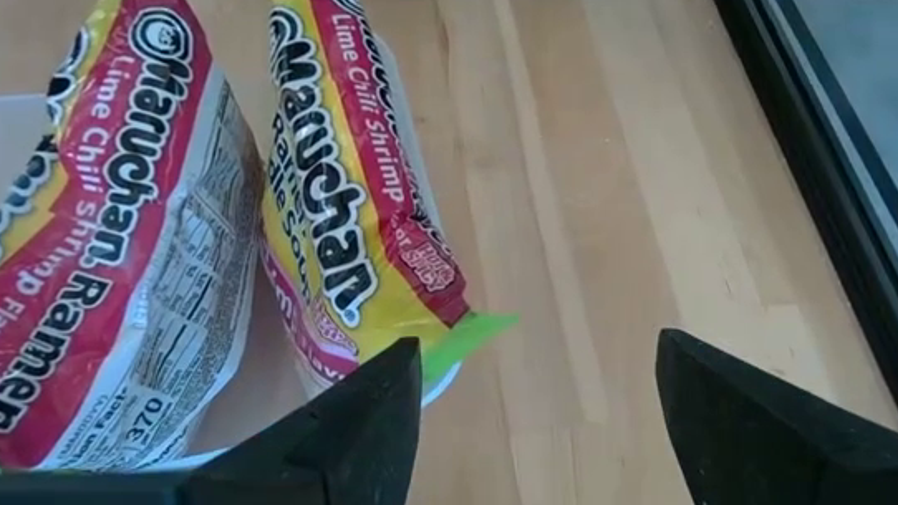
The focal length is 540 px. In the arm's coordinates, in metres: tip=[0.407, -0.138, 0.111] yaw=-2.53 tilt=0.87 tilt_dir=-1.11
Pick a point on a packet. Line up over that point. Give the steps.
Packet: pixel (105, 278)
Going straight down, the gripper lands at: (447, 462)
Offset right in the picture ≈ -0.091 m
Offset up in the picture ≈ 0.020 m
Picture right, in the arm's axes = (cos(yaw), sin(yaw)) = (cos(-2.53), sin(-2.53)) = (-0.819, -0.574)
Picture up, in the arm's axes = (-sin(yaw), cos(yaw)) = (0.574, -0.819)
Move = offset right × picture right + offset up × picture up = -0.091 × (-0.819, -0.574) + 0.020 × (0.574, -0.819) = (0.086, 0.036) m
New position = tip + move = (0.407, -0.138) + (0.086, 0.036) = (0.493, -0.102) m
Length of the move = √(0.086² + 0.036²) = 0.093 m
Lined up before moving (within 0.02 m)? 0.093 ≥ 0.02, so no
